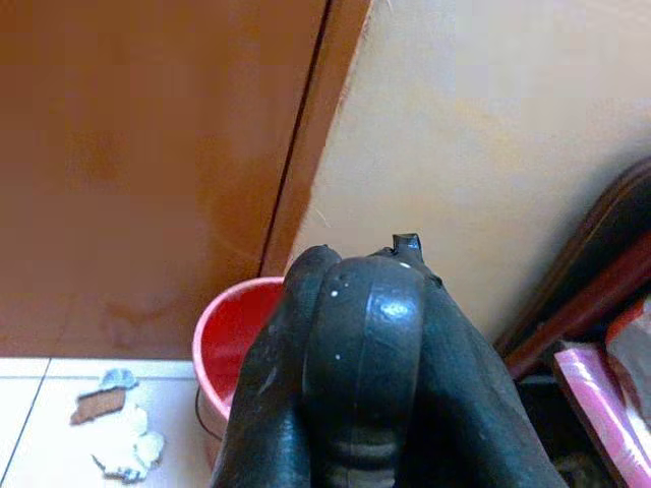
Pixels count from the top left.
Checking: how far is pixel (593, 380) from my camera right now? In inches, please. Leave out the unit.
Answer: 24.6
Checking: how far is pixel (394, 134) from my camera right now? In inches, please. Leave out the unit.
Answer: 20.7
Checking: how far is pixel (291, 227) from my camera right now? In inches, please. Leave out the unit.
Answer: 24.1
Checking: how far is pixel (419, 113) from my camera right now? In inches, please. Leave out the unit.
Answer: 20.0
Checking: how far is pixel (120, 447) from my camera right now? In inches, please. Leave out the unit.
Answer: 27.4
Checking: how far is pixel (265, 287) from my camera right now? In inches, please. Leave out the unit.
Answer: 25.9
